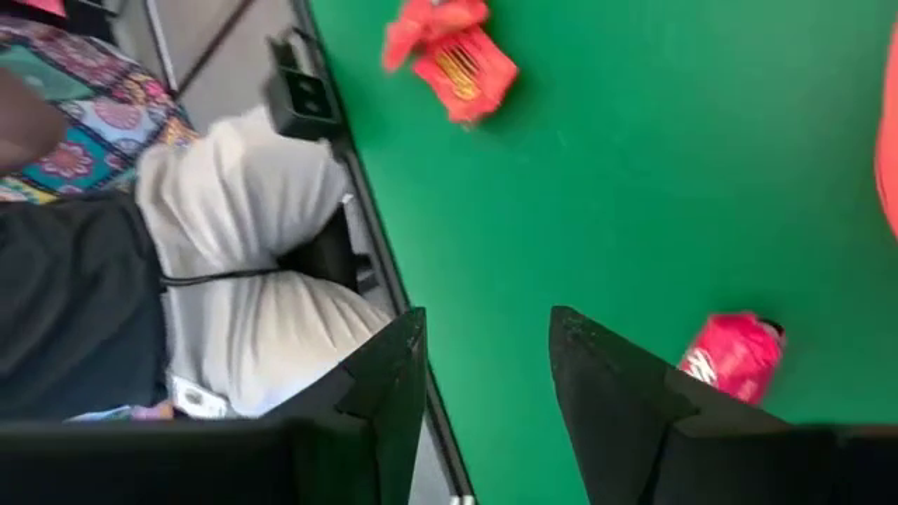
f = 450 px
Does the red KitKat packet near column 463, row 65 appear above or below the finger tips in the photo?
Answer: above
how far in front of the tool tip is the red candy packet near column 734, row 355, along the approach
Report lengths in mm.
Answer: 78 millimeters
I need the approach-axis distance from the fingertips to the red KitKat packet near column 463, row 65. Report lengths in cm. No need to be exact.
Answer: 21 centimeters
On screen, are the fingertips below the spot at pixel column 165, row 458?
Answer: no
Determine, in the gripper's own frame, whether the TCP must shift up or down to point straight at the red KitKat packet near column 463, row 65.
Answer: up
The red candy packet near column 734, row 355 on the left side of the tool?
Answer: no
